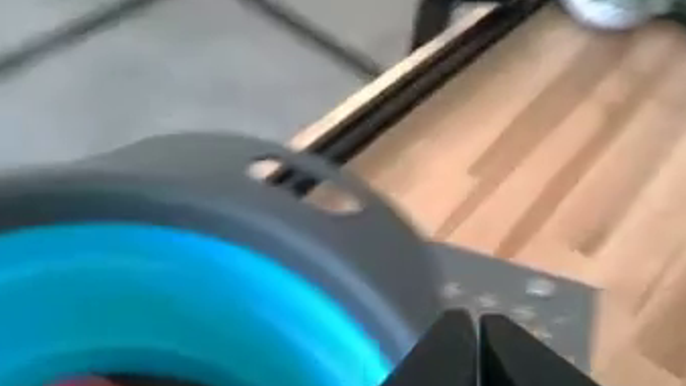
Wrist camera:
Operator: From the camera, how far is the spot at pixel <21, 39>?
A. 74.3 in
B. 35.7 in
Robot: A
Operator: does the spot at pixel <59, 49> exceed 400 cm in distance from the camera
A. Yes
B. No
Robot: B
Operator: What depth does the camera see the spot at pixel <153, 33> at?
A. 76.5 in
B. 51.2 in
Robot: A
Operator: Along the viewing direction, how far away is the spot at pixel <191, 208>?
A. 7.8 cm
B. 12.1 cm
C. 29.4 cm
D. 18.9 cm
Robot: D
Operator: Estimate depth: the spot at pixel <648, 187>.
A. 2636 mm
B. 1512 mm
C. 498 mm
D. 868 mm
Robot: C
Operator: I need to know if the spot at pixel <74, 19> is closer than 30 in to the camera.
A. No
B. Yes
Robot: A
